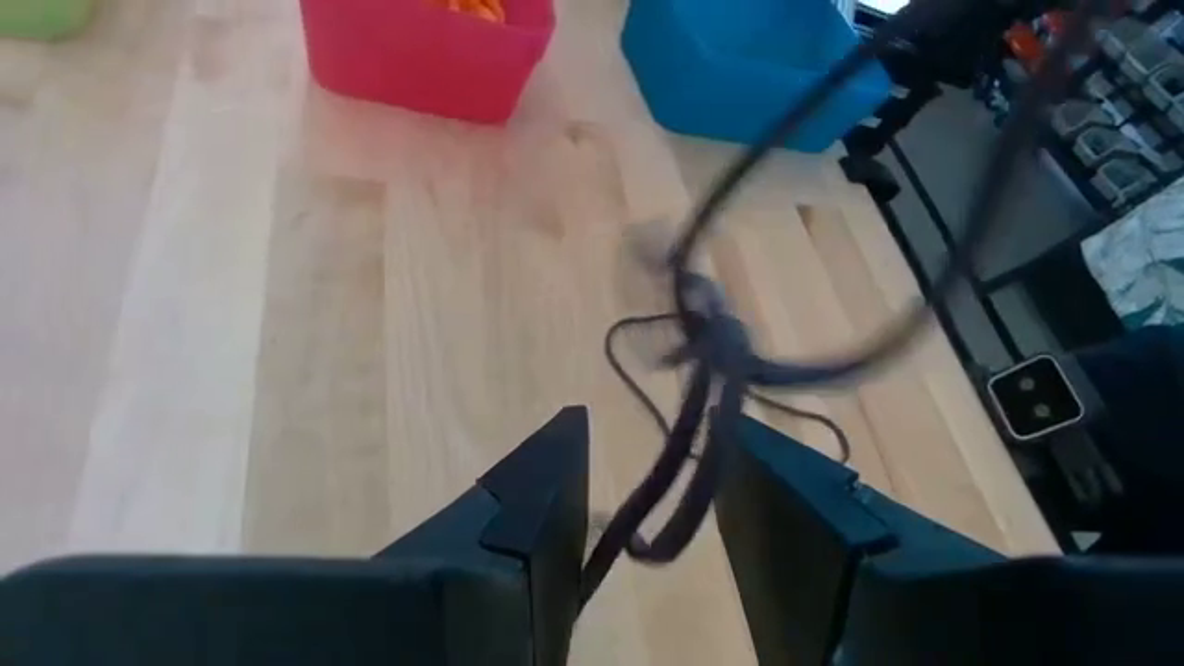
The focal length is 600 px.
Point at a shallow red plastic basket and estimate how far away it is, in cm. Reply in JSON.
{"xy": [409, 54], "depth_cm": 30.4}
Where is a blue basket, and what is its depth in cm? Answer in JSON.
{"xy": [722, 91], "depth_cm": 39.6}
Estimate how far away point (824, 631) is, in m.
0.068
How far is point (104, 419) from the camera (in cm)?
20.1
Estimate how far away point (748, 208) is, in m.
0.408
